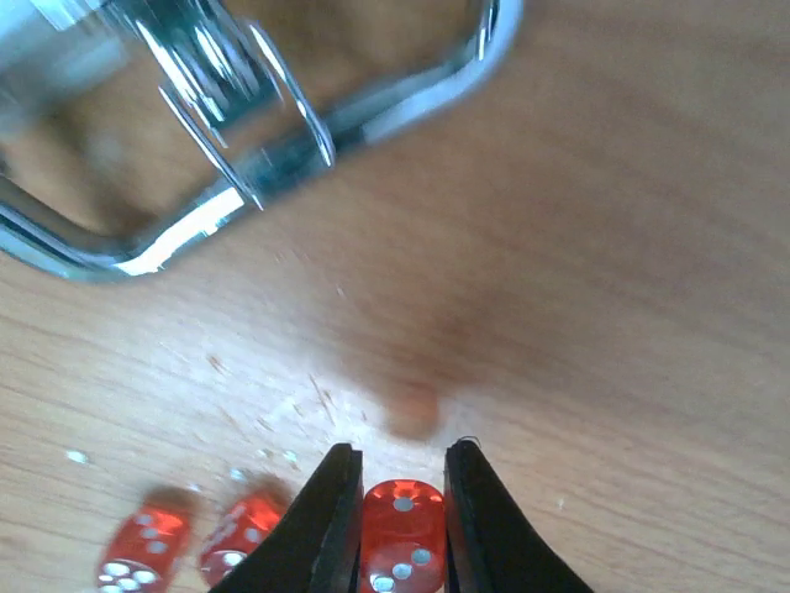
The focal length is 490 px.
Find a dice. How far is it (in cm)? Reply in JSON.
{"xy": [253, 515], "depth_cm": 11.8}
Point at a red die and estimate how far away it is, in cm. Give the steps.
Location: (146, 549)
Edge pixels: (114, 540), (176, 568)
Size in pixels = sqrt((176 - 114)^2 + (568 - 540)^2) = 68 px
Physical size: about 1.6 cm
Depth = focal length * physical size / size in pixels = 490 * 1.6 / 68 = 11.5 cm
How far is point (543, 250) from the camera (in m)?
0.103
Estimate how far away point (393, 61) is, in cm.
9.3
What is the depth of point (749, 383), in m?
0.109
